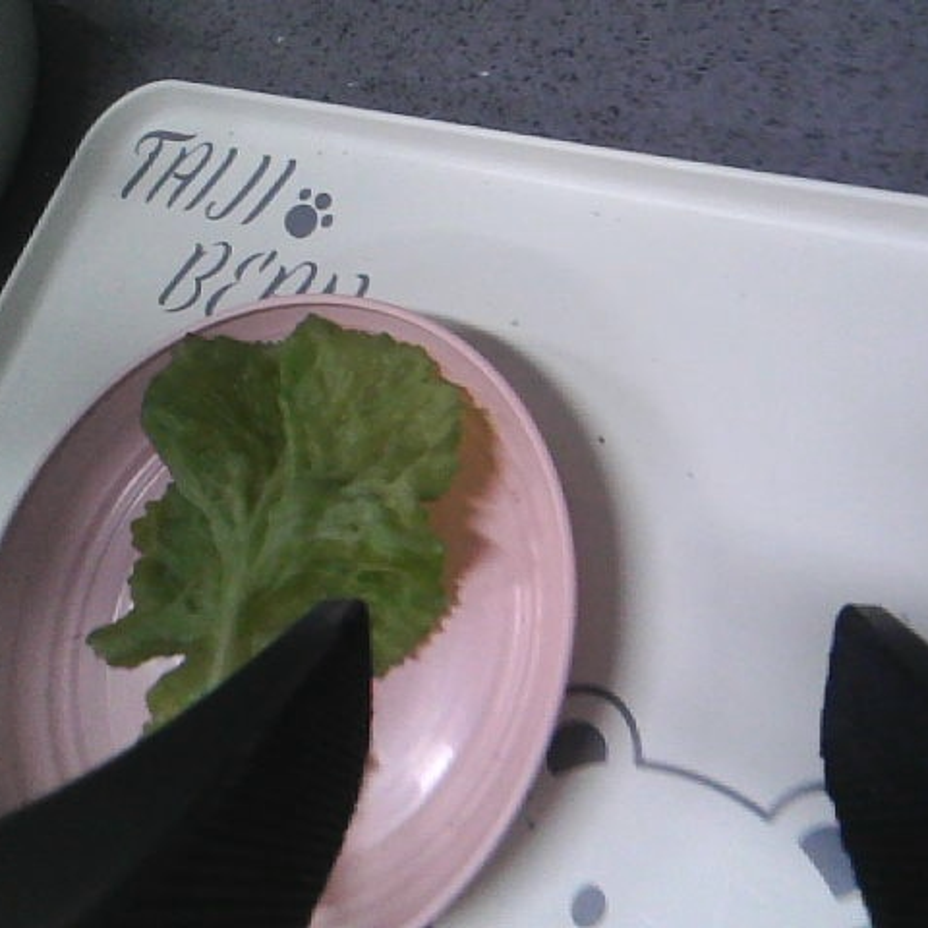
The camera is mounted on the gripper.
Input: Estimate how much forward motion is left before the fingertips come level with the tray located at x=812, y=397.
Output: 14.9 cm
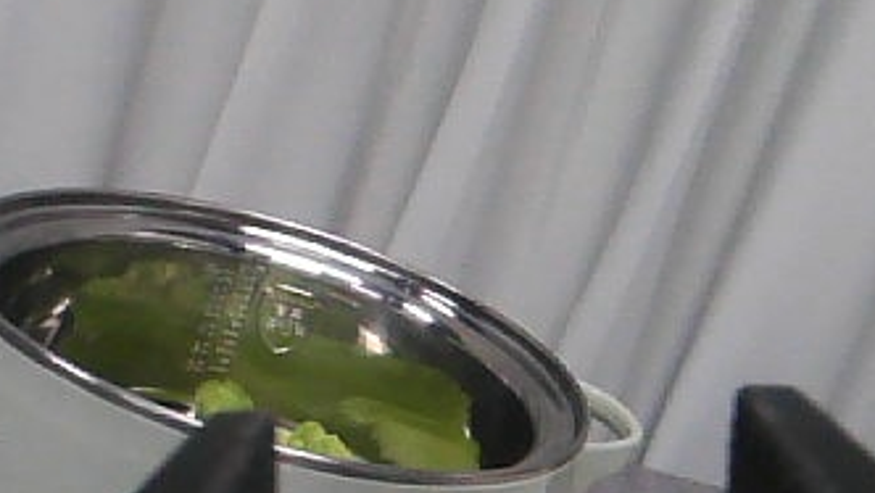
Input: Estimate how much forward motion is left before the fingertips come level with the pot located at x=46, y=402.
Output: 22.3 cm
